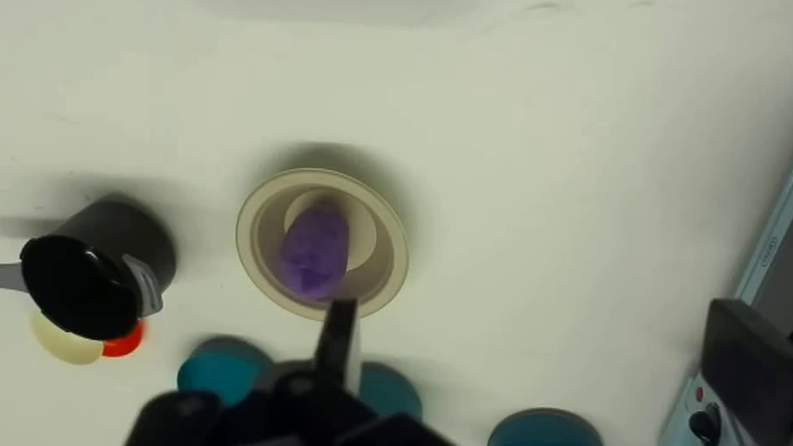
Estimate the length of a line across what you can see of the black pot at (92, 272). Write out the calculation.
Physical size ~ 11.1 cm
Edges: (55, 230), (109, 339)
Size in pixels = sqrt((109 - 55)**2 + (339 - 230)**2) = 122 px
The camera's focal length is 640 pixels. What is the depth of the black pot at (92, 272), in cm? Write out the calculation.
Distance from the camera = focal length * physical size / size in pixels = 640 * 11.1 / 122 = 58.2 cm
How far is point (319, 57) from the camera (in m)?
0.508
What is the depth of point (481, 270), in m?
0.593
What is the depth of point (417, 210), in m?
0.569
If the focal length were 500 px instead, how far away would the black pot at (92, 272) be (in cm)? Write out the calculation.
Distance from the camera = focal length * physical size / size in pixels = 500 * 11.1 / 122 = 45.5 cm
